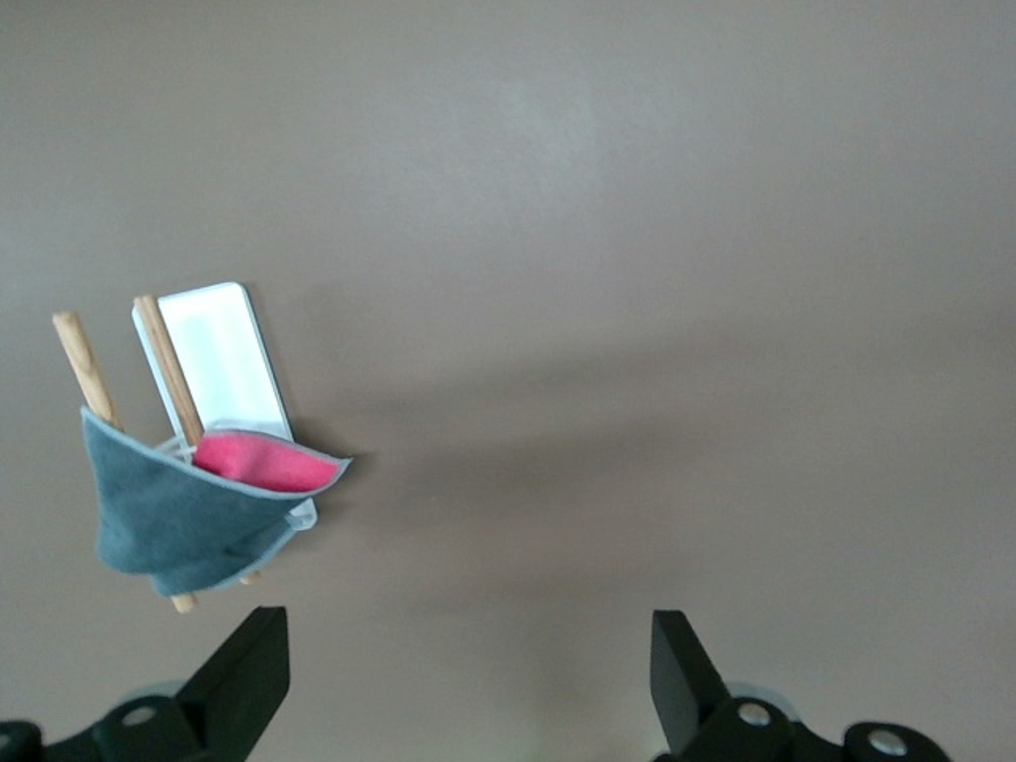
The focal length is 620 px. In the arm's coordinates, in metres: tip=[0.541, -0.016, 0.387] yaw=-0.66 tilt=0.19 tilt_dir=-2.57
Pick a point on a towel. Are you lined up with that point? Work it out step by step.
Towel: at (167, 518)
Spot straight below the gripper: (528, 341)
Offset right in the image ≈ -0.262 m
Offset up in the image ≈ -0.102 m
Image right, in the arm's axes = (cos(yaw), sin(yaw)) = (cos(-0.66), sin(-0.66)) = (0.790, -0.613)
Image up, in the arm's axes = (-sin(yaw), cos(yaw)) = (0.613, 0.790)
Move = offset right × image right + offset up × image up = -0.262 × (0.790, -0.613) + (-0.102) × (0.613, 0.790) = (-0.270, 0.080) m
Goal = tip + move = (0.541, -0.016) + (-0.270, 0.080) = (0.271, 0.064) m
Distance to move = √((-0.270)² + 0.080²) = 0.282 m
Lined up (within 0.02 m)? 0.282 ≥ 0.02, so no
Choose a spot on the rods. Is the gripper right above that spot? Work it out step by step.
Rods: at (76, 362)
Spot straight below the gripper: (528, 341)
Offset right in the image ≈ -0.313 m
Offset up in the image ≈ 0.014 m (measured parallel to the ground, though from here the point appears below the landing spot)
Image right, in the arm's axes = (cos(yaw), sin(yaw)) = (cos(-0.66), sin(-0.66)) = (0.790, -0.613)
Image up, in the arm's axes = (-sin(yaw), cos(yaw)) = (0.613, 0.790)
Move = offset right × image right + offset up × image up = -0.313 × (0.790, -0.613) + 0.014 × (0.613, 0.790) = (-0.239, 0.203) m
Goal = tip + move = (0.541, -0.016) + (-0.239, 0.203) = (0.302, 0.187) m
Distance to move = √((-0.239)² + 0.203²) = 0.314 m
Lined up (within 0.02 m)? 0.314 ≥ 0.02, so no
